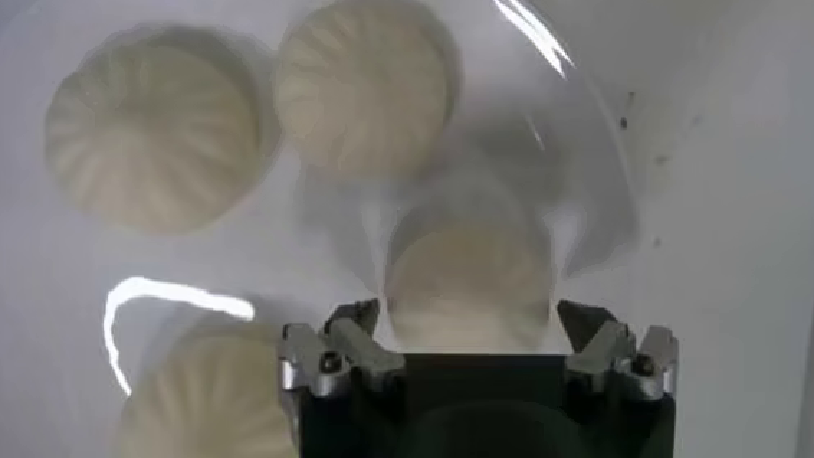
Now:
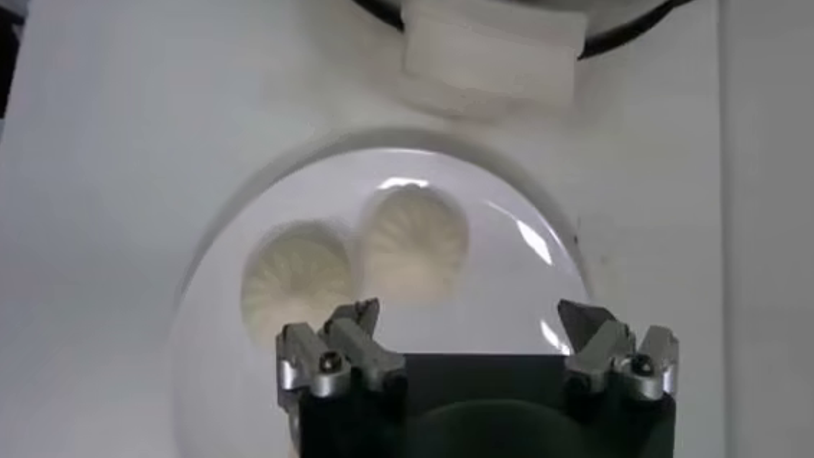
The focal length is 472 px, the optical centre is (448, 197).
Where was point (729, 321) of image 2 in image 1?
out of view
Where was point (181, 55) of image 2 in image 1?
out of view
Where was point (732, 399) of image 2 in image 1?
[810, 381]
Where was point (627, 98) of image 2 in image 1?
out of view
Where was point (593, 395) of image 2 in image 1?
on the gripper
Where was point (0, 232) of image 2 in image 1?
out of view
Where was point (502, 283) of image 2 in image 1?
[503, 172]
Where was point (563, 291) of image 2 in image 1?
[594, 196]
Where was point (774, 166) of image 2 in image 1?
out of view
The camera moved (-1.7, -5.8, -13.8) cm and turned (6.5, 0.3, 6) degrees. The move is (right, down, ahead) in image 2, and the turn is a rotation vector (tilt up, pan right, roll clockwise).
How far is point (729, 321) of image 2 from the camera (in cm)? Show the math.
Same point in image 1: out of view, so can't triangulate
Depth ~ 42.7 cm
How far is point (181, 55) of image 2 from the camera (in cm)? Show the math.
Same point in image 1: out of view, so can't triangulate
Depth ~ 37.0 cm
